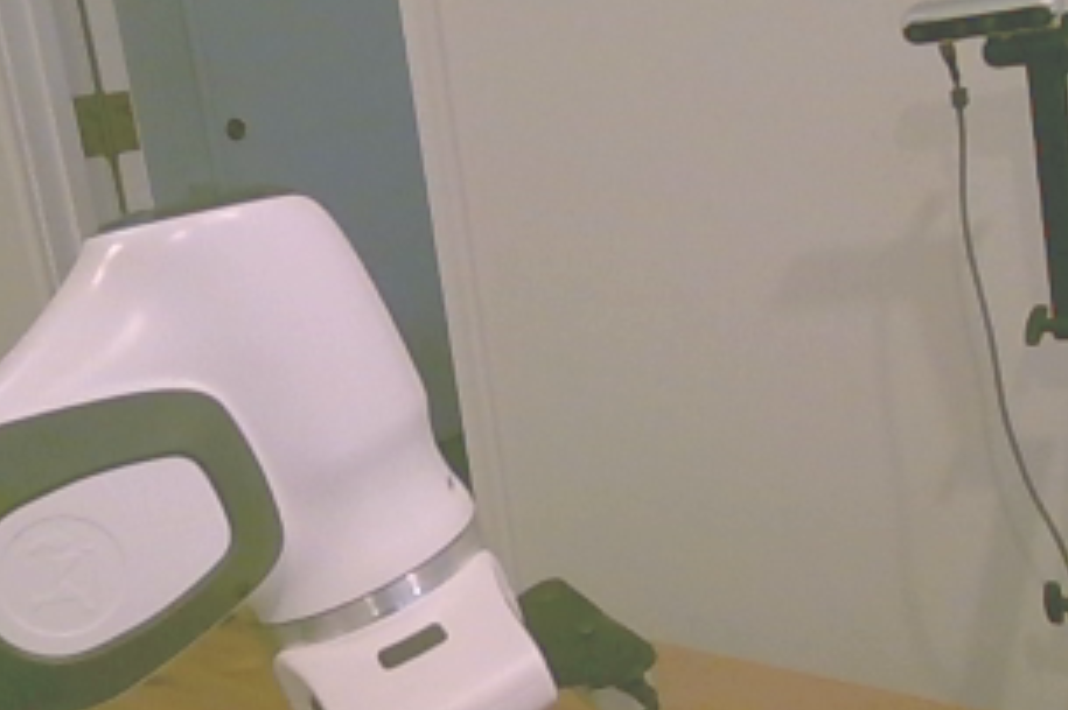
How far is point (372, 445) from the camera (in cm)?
42.4
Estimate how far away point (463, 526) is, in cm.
44.9
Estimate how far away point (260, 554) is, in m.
0.399
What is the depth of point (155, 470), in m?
0.380
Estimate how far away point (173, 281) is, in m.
0.400
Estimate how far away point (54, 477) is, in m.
0.367
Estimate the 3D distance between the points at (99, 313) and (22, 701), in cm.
11.1
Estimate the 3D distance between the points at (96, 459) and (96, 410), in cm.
1.7
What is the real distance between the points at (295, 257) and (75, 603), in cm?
11.8
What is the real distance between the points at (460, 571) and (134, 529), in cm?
10.8
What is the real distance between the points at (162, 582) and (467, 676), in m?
0.091
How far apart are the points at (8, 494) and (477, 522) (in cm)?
15.2
